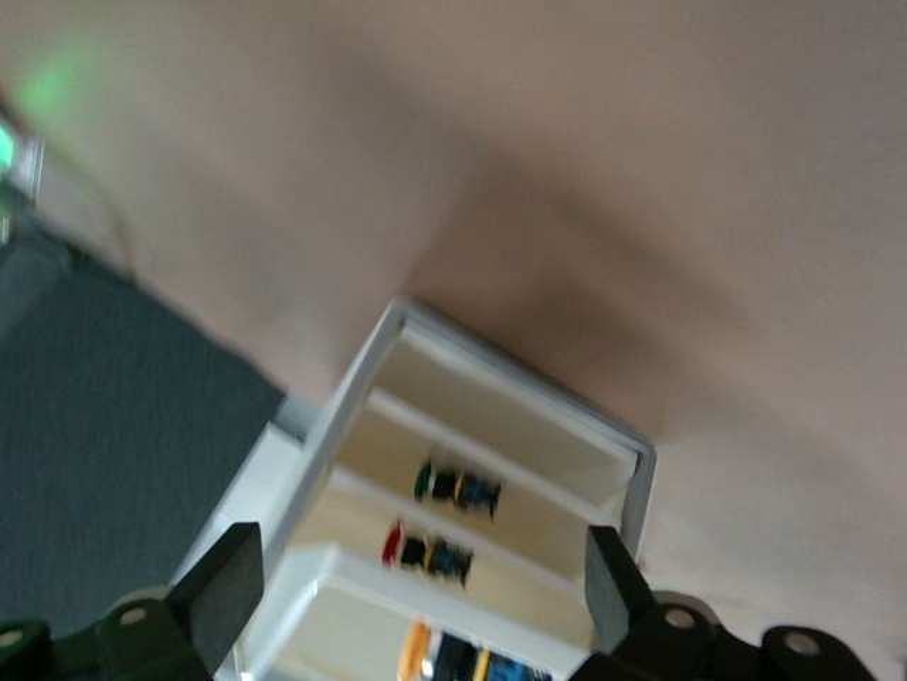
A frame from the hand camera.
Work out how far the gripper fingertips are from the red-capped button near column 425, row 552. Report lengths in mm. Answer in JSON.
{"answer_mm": 330}

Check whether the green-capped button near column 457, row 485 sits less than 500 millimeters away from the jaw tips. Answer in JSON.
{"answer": true}

